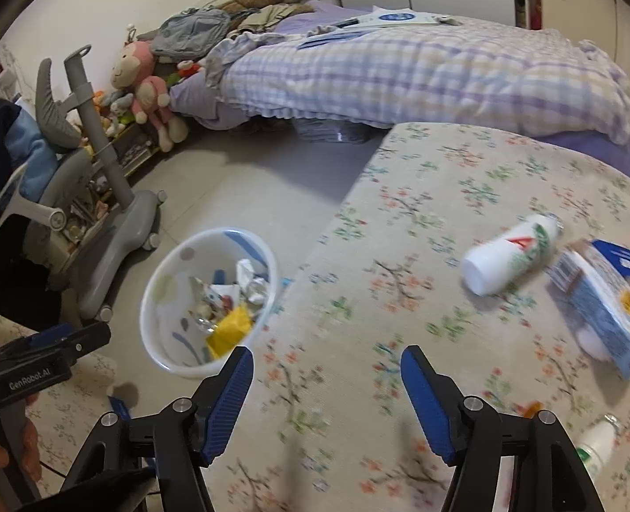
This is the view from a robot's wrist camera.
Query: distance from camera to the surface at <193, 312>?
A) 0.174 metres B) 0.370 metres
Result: B)
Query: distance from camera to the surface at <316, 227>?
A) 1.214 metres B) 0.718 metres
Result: B)
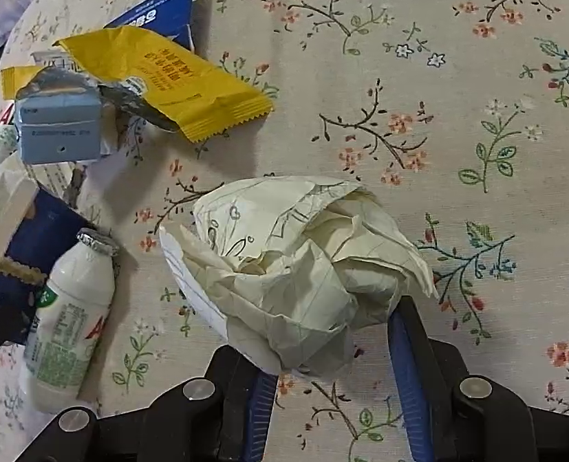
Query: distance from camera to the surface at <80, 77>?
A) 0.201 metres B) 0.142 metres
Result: A)
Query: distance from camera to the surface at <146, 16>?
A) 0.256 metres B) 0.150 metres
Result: A)
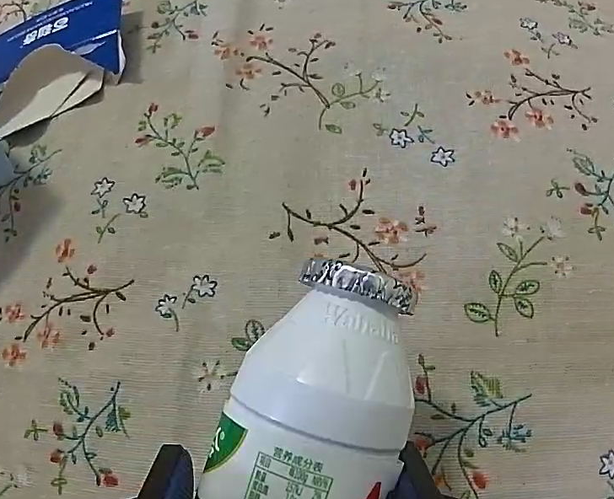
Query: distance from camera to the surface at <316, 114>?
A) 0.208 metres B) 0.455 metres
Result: A)
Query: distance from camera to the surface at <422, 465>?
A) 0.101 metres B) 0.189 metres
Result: A)
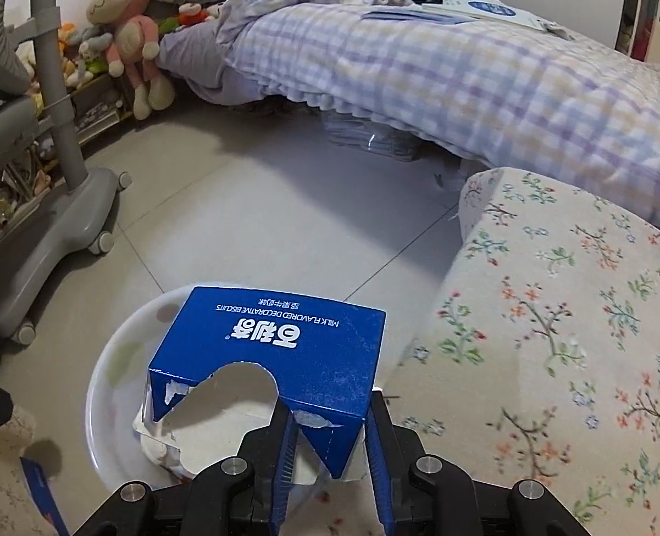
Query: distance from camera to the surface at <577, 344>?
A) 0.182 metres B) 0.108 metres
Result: A)
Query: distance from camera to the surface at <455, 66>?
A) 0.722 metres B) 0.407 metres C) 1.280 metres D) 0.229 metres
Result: B)
